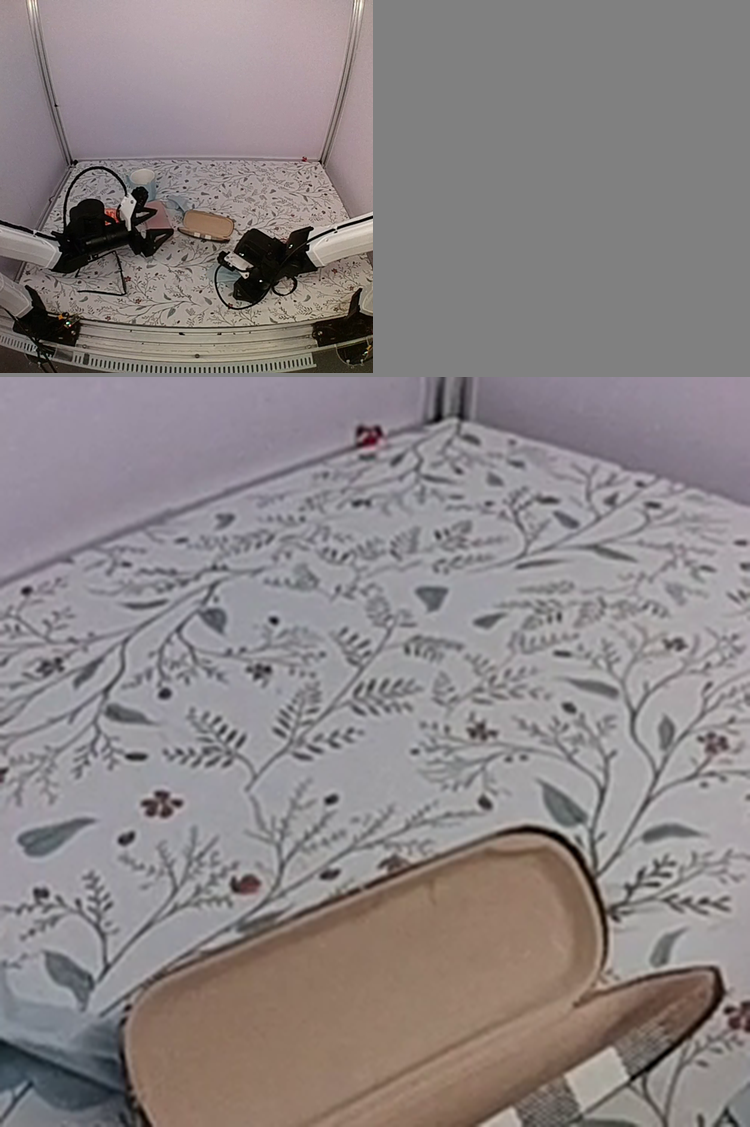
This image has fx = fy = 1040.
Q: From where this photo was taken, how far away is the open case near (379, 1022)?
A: About 29.8 cm.
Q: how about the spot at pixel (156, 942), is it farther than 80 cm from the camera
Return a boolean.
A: False
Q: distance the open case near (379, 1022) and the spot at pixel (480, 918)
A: About 4.6 cm.
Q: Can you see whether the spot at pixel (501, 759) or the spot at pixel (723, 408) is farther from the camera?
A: The spot at pixel (723, 408).
